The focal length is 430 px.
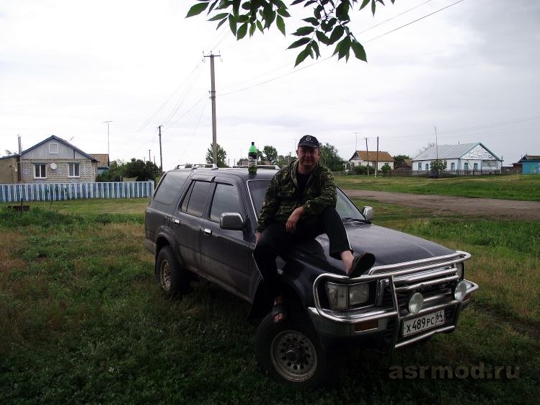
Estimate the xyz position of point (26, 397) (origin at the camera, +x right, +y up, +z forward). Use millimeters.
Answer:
(-1907, -1527, 3364)

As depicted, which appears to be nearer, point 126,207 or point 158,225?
point 158,225

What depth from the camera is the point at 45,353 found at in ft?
13.2

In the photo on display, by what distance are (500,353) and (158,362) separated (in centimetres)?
321

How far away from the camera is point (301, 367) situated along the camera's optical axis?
3.52 metres

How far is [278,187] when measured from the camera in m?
3.92

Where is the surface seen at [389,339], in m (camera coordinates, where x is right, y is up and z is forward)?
(0.90, -1.03, 3.24)

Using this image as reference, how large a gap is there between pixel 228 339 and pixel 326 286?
1.64 m

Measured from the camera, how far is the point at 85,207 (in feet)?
81.3

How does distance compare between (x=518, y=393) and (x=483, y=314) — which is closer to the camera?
(x=518, y=393)

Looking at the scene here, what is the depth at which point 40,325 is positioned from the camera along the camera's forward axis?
463 cm

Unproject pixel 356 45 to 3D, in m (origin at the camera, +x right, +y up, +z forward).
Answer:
(0.64, 1.17, 3.20)

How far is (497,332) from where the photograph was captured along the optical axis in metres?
4.55

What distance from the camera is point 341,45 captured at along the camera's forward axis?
3309mm

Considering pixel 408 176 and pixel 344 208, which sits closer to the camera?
pixel 344 208

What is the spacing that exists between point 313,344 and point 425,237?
7.73m

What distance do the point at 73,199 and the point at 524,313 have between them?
31472 millimetres

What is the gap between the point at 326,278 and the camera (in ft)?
10.5

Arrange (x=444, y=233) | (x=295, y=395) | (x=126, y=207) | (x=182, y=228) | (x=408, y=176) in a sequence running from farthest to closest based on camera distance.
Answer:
(x=408, y=176)
(x=126, y=207)
(x=444, y=233)
(x=182, y=228)
(x=295, y=395)

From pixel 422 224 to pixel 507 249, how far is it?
4.04 meters

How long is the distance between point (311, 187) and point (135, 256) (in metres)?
5.56

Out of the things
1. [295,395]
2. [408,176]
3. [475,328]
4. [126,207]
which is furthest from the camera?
[408,176]

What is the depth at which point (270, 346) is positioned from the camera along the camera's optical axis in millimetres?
3629
